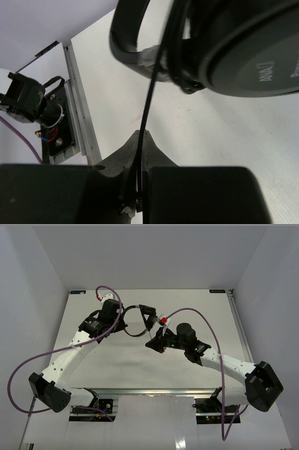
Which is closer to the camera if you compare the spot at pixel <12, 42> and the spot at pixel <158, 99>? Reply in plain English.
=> The spot at pixel <158, 99> is closer to the camera.
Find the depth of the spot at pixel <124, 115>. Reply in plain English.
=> About 40.3 cm from the camera.
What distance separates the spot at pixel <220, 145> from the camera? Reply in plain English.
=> That's 30.4 cm.
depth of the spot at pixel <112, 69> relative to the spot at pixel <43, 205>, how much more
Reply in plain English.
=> 44.8 cm farther.
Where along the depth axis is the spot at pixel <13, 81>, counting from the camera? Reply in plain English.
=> Maybe 34.3 cm.
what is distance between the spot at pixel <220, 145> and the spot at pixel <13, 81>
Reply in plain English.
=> About 39.7 cm, straight-line.
